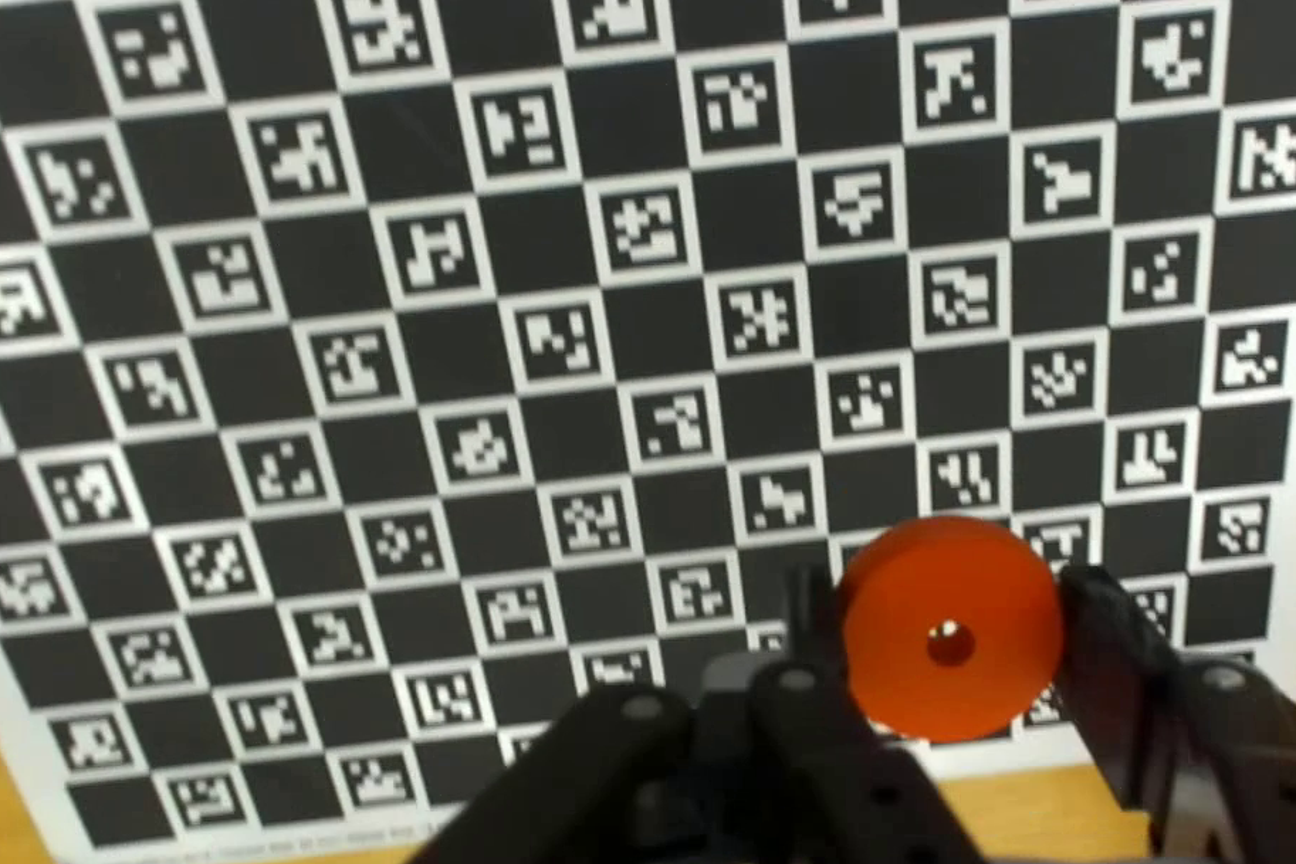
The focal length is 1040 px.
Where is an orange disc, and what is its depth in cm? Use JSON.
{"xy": [956, 629], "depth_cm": 16.8}
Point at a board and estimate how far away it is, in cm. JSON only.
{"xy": [450, 307], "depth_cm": 20.1}
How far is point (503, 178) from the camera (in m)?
0.192
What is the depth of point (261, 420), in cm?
20.8
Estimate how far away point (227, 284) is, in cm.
19.7
